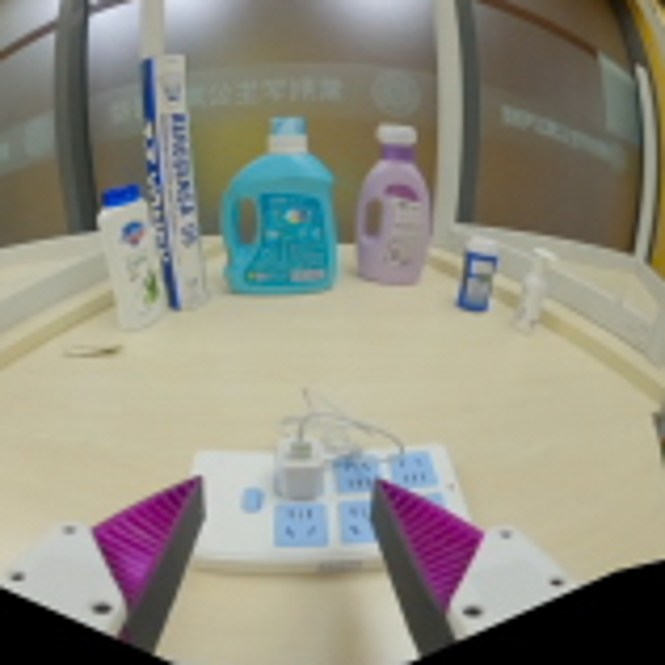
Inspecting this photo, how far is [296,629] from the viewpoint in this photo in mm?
173

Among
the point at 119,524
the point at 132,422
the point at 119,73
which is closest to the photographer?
the point at 119,524

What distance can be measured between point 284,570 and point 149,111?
52.4 cm

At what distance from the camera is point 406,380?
1.328ft

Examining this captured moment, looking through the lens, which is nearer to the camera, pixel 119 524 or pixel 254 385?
pixel 119 524

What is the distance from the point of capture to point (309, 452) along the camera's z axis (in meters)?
0.228

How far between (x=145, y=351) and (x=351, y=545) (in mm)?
358

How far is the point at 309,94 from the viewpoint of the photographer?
73.9 cm

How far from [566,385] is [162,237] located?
59.3cm

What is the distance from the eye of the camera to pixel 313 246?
553 millimetres

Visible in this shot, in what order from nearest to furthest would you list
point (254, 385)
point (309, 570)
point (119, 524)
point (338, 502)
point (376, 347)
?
1. point (119, 524)
2. point (309, 570)
3. point (338, 502)
4. point (254, 385)
5. point (376, 347)

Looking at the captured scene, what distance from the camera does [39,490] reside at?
0.227 metres

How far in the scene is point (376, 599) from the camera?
0.194 m

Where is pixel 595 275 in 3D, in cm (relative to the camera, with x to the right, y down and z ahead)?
(69.0, -15.1, 75.9)

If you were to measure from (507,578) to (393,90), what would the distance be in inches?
36.93

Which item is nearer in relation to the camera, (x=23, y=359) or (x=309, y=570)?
(x=309, y=570)

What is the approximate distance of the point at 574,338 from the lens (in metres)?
0.488

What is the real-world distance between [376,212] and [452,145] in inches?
10.56

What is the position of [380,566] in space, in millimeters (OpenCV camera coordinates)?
(37, 156, 211)

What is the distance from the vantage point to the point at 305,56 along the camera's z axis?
0.682 meters

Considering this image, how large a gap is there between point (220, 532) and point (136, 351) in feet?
1.014

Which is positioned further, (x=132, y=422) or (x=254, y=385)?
(x=254, y=385)

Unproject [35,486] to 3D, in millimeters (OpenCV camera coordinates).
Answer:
(-266, 140, 229)
